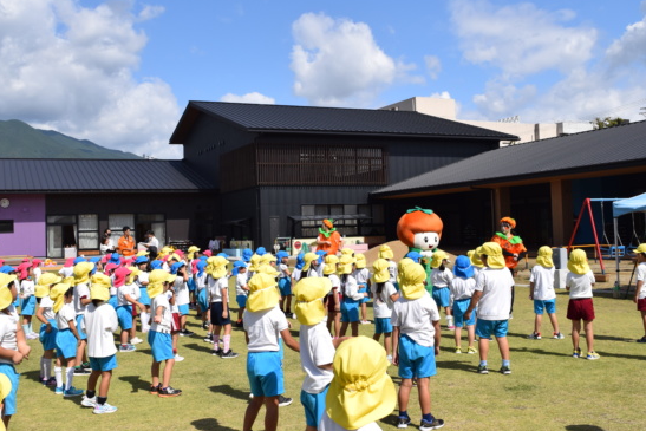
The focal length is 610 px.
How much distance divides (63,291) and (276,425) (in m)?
3.55

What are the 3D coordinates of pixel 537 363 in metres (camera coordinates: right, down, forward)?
(3.22, 2.21, 9.18)

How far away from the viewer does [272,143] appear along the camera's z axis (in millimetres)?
31519

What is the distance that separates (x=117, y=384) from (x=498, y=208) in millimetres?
22749

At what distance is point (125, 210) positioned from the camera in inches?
1407

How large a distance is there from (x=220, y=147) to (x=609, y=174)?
22205 mm

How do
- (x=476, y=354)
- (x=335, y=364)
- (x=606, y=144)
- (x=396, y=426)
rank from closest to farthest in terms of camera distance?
(x=335, y=364) < (x=396, y=426) < (x=476, y=354) < (x=606, y=144)

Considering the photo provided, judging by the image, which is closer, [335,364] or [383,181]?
[335,364]

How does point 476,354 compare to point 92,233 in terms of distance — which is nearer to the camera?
point 476,354

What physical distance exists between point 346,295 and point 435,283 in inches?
72.6

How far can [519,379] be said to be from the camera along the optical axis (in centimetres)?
830

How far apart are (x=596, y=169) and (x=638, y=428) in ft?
54.9

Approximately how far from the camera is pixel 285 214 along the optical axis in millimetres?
31793

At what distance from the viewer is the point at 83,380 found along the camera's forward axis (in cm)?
909

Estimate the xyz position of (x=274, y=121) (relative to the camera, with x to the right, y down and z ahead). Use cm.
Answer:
(-265, -517, 3296)

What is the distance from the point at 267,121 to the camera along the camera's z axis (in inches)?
1290

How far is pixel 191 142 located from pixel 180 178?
5085mm

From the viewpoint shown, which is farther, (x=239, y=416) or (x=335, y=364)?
(x=239, y=416)

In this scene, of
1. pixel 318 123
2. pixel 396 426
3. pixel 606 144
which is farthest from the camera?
pixel 318 123

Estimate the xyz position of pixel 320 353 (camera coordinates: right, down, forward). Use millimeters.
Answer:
(-21, 1201, 5316)

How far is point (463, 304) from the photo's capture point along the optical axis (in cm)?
1044

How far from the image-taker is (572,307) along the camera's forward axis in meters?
9.20

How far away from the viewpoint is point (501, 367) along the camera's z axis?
28.8 feet
